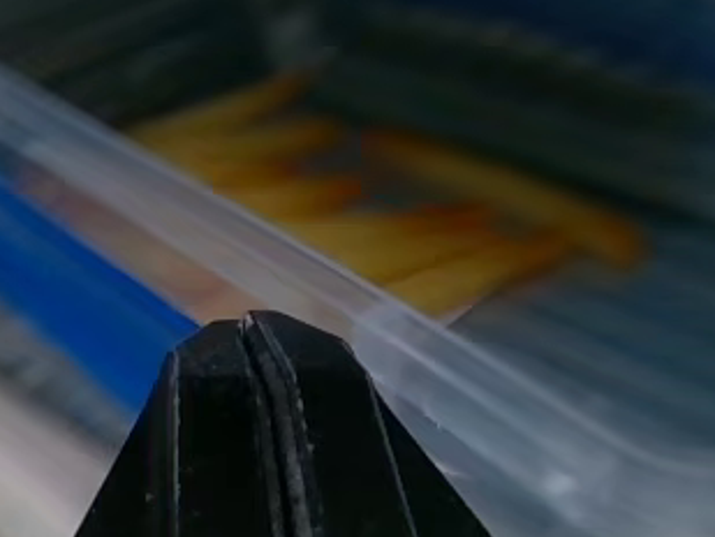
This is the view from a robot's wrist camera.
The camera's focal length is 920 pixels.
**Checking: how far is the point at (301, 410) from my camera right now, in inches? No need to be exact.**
~3 in

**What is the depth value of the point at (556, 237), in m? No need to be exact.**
~0.26 m

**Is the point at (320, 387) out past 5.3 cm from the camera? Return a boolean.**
True

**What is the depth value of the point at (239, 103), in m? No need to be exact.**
~0.31 m

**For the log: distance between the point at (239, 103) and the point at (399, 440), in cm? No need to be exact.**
~26 cm

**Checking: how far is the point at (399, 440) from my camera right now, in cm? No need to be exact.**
~7 cm

